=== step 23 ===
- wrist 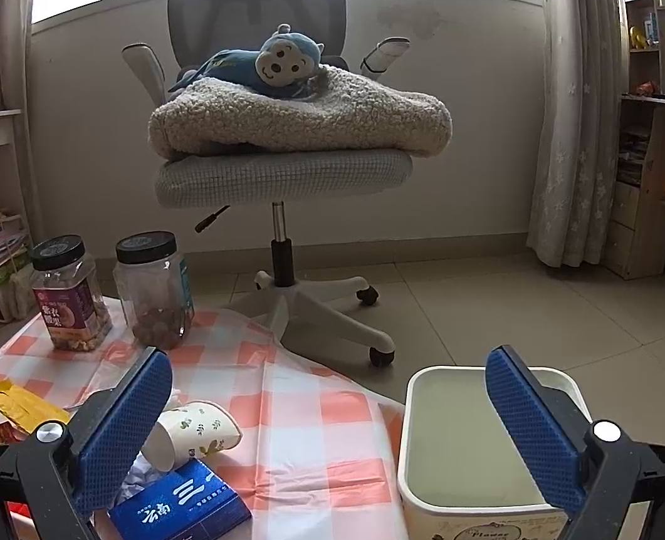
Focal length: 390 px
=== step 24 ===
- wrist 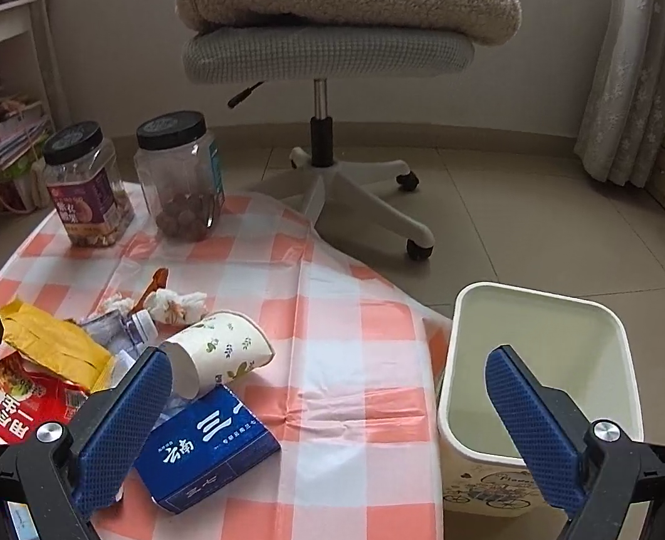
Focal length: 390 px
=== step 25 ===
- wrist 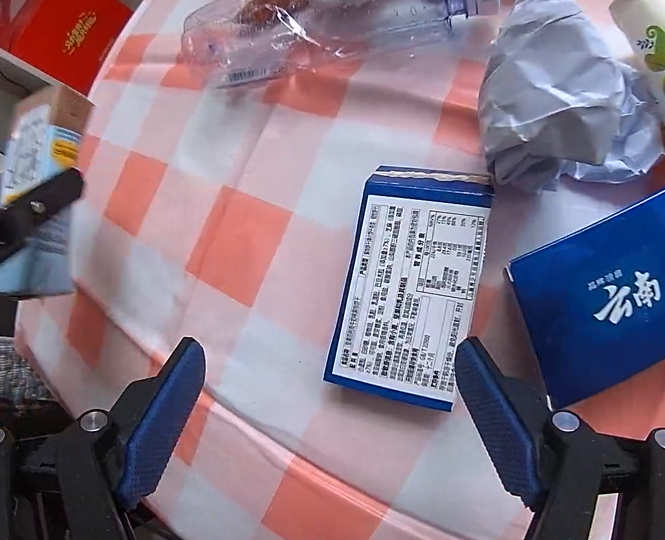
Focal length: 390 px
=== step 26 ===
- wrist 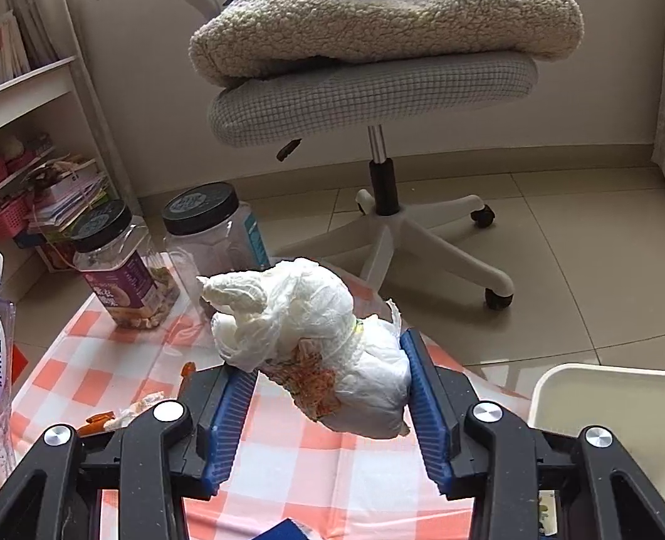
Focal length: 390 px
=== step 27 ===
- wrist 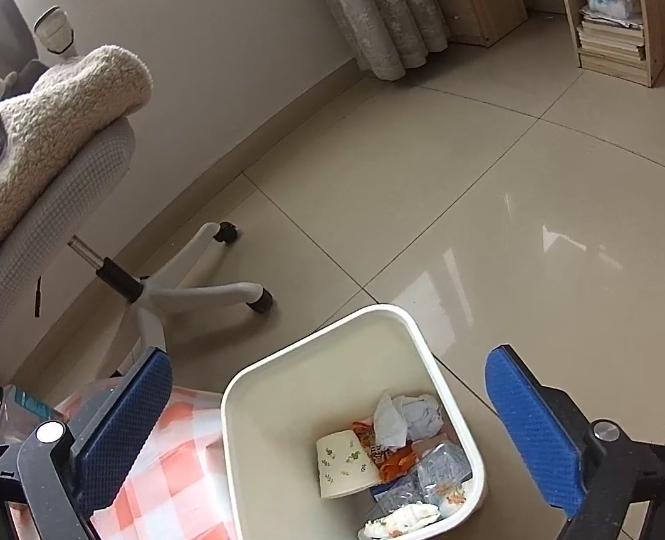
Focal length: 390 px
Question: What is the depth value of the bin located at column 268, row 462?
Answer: Approximately 0.395 metres.

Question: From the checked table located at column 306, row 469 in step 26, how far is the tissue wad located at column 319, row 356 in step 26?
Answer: Approximately 0.261 metres.

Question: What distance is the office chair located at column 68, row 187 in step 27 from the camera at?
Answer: Approximately 0.434 metres.

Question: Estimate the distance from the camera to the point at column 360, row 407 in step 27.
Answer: Approximately 0.480 metres.

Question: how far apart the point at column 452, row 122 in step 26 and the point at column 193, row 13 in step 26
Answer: Approximately 0.916 metres.

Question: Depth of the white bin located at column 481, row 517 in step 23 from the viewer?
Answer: Approximately 0.278 metres.

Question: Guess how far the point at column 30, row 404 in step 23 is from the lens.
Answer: Approximately 0.285 metres.

